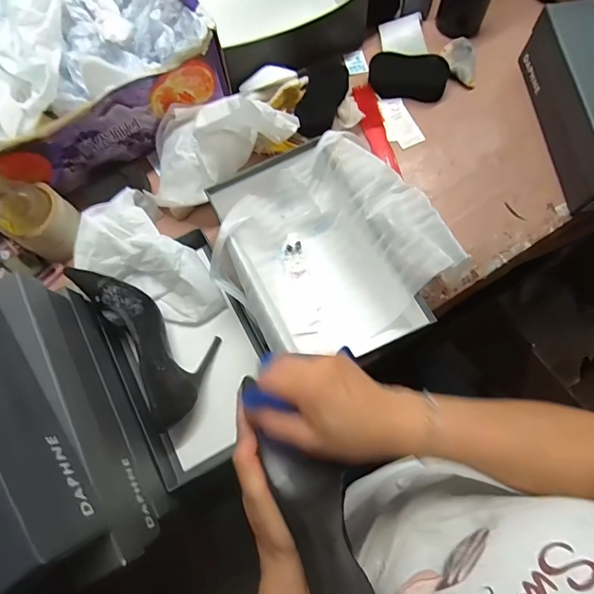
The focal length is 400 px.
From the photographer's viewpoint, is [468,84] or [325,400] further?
[468,84]

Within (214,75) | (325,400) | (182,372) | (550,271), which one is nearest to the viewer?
(325,400)

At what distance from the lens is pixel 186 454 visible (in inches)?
20.78

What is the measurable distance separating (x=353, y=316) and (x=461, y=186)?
27.7 cm

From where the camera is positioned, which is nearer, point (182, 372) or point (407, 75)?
point (182, 372)

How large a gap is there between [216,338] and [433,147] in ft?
1.484

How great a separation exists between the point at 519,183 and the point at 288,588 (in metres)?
0.610

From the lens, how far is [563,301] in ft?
3.674

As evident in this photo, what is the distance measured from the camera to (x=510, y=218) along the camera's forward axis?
604mm

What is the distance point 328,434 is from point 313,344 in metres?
0.244

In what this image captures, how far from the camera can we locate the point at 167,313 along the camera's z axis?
574mm

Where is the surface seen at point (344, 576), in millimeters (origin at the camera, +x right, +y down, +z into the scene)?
(38, 225, 324)

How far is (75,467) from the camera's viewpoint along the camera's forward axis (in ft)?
1.125

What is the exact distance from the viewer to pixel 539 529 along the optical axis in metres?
0.254

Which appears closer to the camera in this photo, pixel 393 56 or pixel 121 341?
pixel 121 341

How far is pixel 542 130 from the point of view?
0.638m

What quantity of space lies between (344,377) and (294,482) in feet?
0.294

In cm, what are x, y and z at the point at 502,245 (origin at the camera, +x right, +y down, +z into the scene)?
(30.2, -7.5, 59.5)

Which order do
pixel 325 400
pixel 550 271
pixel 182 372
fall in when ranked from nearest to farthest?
pixel 325 400
pixel 182 372
pixel 550 271

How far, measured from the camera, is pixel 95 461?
373mm

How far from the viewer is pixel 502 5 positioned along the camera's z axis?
75.8 centimetres

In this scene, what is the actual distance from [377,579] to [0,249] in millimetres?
682

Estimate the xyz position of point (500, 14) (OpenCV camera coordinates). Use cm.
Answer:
(37.9, -52.7, 75.8)
